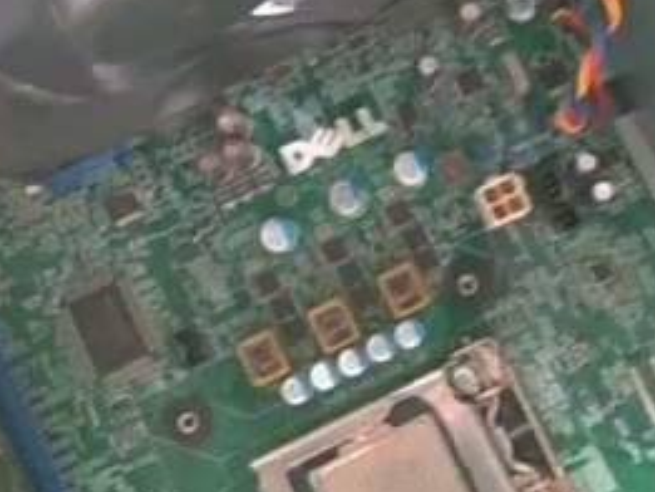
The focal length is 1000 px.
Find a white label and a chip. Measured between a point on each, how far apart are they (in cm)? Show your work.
White label: at (347, 134), depth ≈ 24.7 cm
Chip: at (101, 312), depth ≈ 24.4 cm
Difference in the image plane ≈ 7.5 cm
Depth difference = 24.7 - 24.4 = 0.3 cm
Total distance = √(difference in the image plane² + depth difference²) = √(7.5² + 0.3²) = 7.5 cm
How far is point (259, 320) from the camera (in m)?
0.243
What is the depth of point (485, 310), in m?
0.241
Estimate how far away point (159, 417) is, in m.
0.242
